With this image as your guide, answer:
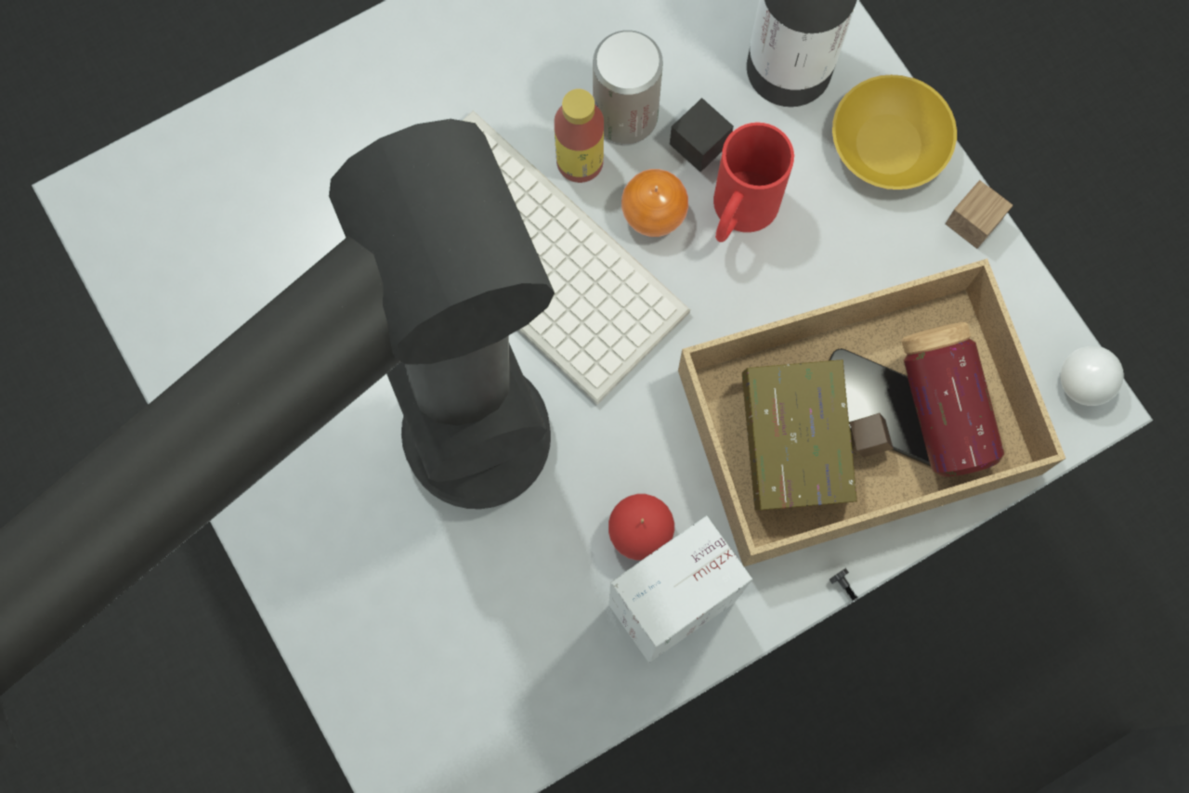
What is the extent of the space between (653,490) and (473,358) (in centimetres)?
42.0

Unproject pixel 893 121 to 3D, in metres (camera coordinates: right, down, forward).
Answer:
(0.301, -0.278, 1.526)

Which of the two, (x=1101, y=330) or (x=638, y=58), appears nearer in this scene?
(x=638, y=58)

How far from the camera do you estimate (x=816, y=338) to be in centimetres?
147.0

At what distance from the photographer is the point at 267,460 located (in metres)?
0.943

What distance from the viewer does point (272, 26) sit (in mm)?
2240

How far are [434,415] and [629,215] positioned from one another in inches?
13.86

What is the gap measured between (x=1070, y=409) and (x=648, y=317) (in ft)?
1.362

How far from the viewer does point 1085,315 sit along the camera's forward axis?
83.74 inches

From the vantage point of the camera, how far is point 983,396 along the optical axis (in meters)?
1.370

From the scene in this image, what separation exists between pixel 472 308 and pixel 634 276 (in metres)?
0.582

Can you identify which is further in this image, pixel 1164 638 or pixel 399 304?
pixel 1164 638

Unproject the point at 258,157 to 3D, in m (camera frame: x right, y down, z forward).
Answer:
(-0.338, -0.240, 1.521)

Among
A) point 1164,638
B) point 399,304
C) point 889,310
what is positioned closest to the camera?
point 399,304

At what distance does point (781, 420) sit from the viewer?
1383mm

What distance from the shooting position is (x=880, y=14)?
2243mm

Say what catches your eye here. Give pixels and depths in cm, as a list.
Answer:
- jar (952, 400): 136.2 cm
- cube (870, 435): 140.2 cm

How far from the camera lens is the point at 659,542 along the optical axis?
4.515 ft
